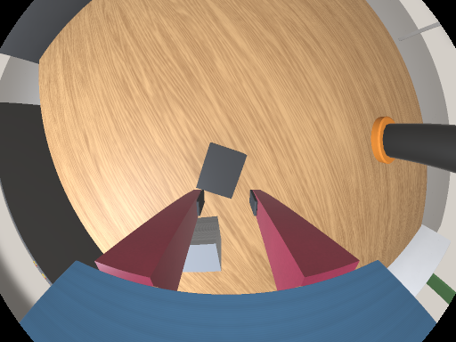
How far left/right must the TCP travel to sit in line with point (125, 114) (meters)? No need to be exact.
left by 0.15 meters
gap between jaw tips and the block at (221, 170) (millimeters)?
approx. 48 millimeters
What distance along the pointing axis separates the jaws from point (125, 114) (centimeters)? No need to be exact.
approx. 8 centimeters
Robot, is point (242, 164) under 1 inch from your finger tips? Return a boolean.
false
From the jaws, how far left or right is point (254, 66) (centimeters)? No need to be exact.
right by 4 centimeters
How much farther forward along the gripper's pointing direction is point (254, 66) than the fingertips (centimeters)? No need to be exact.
approx. 8 centimeters
